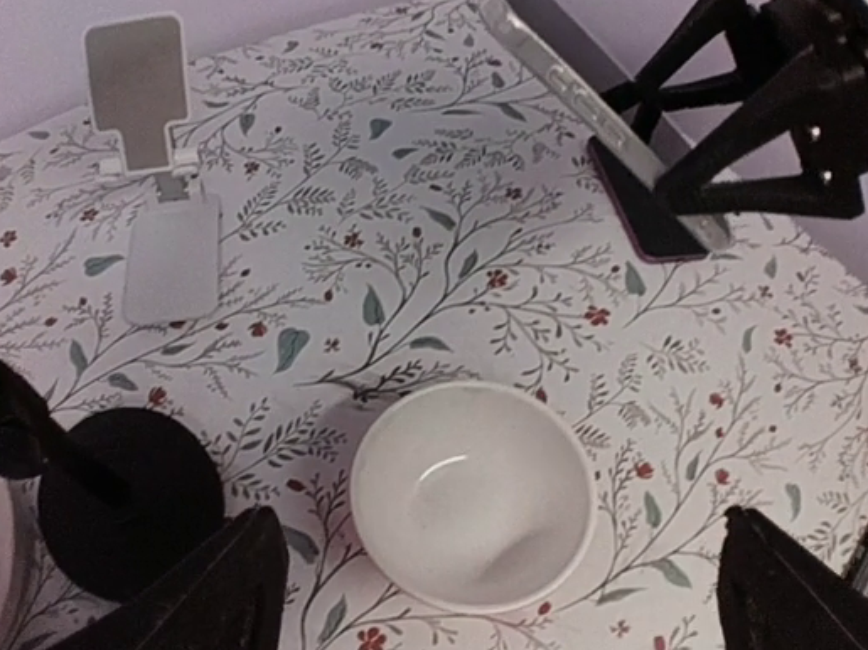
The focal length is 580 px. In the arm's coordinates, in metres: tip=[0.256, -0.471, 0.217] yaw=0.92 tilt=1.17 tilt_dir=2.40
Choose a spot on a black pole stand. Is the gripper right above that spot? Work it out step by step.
Black pole stand: at (130, 489)
Going straight down, the gripper lands at: (412, 624)
Error right in the image ≈ -0.155 m
Error up in the image ≈ 0.043 m
Image right, in the arm's axes = (cos(yaw), sin(yaw)) = (cos(0.92), sin(0.92)) = (0.606, 0.796)
Image up, in the arm's axes = (-sin(yaw), cos(yaw)) = (-0.796, 0.606)
Move = error right * image right + error up * image up = -0.155 * (0.606, 0.796) + 0.043 * (-0.796, 0.606) = (-0.128, -0.097) m
Target = tip + move = (0.256, -0.471) + (-0.128, -0.097) = (0.128, -0.568) m
Distance to move = sqrt((-0.128)^2 + (-0.097)^2) = 0.161 m
Lined up (within 0.02 m)? 0.161 >= 0.02, so no
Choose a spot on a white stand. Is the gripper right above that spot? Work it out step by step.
White stand: at (139, 90)
Going straight down, the gripper lands at: (412, 624)
Error right in the image ≈ -0.195 m
Error up in the image ≈ 0.231 m
Image right, in the arm's axes = (cos(yaw), sin(yaw)) = (cos(0.92), sin(0.92)) = (0.606, 0.796)
Image up, in the arm's axes = (-sin(yaw), cos(yaw)) = (-0.796, 0.606)
Move = error right * image right + error up * image up = -0.195 * (0.606, 0.796) + 0.231 * (-0.796, 0.606) = (-0.302, -0.015) m
Target = tip + move = (0.256, -0.471) + (-0.302, -0.015) = (-0.046, -0.486) m
Distance to move = sqrt((-0.302)^2 + (-0.015)^2) = 0.302 m
Lined up (within 0.02 m)? 0.302 >= 0.02, so no
